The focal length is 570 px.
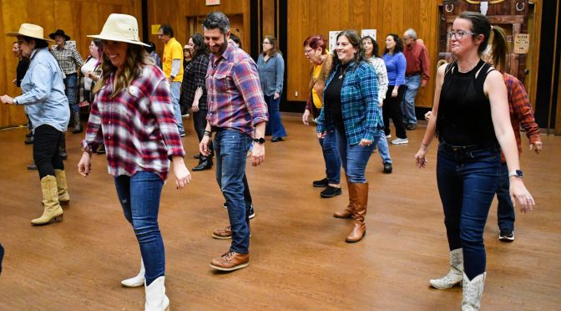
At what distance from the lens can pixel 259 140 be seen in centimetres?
341

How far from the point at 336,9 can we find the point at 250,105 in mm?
8168

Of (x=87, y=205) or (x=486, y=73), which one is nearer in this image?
(x=486, y=73)

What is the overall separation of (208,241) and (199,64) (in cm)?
289

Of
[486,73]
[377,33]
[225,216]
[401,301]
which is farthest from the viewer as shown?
[377,33]

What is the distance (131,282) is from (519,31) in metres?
8.22

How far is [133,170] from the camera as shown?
2.72 meters

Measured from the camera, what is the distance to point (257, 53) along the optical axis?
40.0ft

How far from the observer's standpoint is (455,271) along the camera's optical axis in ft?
10.7

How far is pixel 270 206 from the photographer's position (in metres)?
5.11

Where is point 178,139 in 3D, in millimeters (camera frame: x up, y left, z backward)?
(79, 495, -2748)

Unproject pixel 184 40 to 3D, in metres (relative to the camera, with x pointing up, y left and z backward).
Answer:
(2.62, 2.20, -12.96)

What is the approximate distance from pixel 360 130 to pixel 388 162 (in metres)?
2.47

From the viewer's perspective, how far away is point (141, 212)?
8.95 feet

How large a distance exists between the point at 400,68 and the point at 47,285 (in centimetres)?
673

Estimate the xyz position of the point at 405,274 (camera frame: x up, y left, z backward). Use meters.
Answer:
(-0.74, -0.77, -3.52)

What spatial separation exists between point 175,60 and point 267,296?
240 inches

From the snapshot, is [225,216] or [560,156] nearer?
[225,216]

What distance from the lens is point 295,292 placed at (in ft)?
10.7

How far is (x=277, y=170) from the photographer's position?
666 centimetres

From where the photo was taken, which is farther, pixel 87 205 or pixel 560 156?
pixel 560 156

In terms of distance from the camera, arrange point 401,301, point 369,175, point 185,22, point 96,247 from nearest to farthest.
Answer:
point 401,301 → point 96,247 → point 369,175 → point 185,22

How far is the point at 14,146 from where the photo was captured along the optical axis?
8.43 meters
